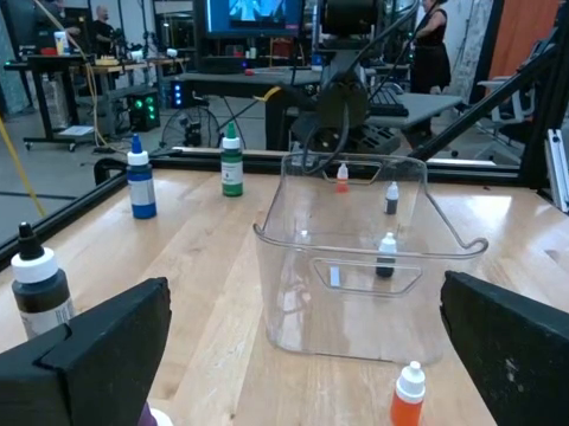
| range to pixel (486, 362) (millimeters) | 88 |
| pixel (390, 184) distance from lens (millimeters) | 460 |
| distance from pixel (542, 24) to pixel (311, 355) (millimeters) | 4311 |
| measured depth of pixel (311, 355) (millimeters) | 305 |
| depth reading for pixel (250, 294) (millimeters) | 380 |
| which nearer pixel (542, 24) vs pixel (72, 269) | pixel (72, 269) |
